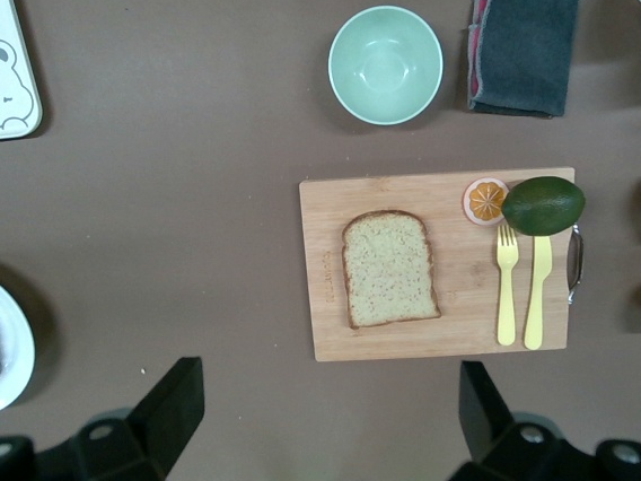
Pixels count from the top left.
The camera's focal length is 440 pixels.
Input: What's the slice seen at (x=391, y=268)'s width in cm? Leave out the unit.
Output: 10.8
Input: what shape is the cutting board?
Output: Rectangular
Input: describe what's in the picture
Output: A top-down view of a grey table with a wooden board holding a bread slice, a citrus slice, an avocado-like green fruit and yellow cutlery, plus a mint green bowl, a folded dark cloth and black gripper parts at the bottom edge.
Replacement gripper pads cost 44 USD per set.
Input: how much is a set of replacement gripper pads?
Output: 44 USD
